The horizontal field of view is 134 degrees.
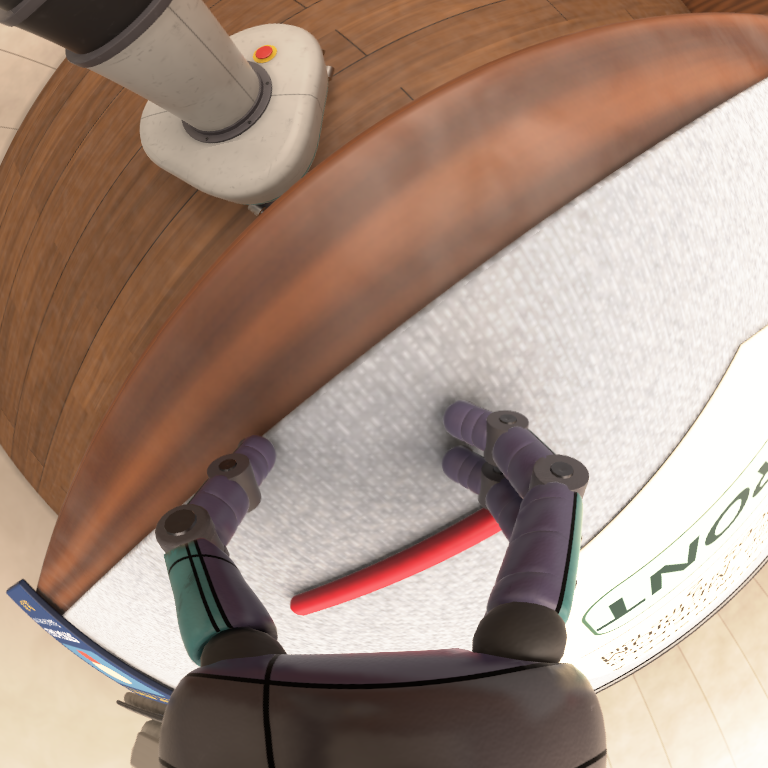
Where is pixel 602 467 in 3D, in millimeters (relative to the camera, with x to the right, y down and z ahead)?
(86, 33, 108)

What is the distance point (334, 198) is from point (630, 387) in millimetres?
114

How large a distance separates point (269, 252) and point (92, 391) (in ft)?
4.296

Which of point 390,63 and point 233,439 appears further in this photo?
point 390,63

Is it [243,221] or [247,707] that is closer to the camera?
[247,707]

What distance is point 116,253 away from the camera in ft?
2.335

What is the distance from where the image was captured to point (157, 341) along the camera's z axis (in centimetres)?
8.9

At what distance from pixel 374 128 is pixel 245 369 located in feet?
0.260

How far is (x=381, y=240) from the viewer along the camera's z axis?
8.2cm

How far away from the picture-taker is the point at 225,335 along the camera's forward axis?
9.0 cm

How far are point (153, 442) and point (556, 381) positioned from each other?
14.4 centimetres

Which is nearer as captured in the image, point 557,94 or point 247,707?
point 247,707

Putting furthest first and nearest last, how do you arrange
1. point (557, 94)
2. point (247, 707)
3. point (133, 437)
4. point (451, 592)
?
point (451, 592)
point (133, 437)
point (557, 94)
point (247, 707)

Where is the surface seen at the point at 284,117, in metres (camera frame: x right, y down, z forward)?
(-0.175, -0.468, 0.427)

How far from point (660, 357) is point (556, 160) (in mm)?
78

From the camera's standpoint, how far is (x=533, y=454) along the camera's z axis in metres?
0.062

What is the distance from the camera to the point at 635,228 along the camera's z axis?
2.90 inches

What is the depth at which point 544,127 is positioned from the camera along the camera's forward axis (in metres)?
0.068

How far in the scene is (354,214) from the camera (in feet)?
0.259

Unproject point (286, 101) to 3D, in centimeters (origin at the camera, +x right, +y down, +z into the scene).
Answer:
(-17.3, -50.1, 41.4)

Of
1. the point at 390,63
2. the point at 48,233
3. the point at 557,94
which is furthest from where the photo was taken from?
the point at 48,233

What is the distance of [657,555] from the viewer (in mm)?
141

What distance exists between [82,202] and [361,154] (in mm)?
1233
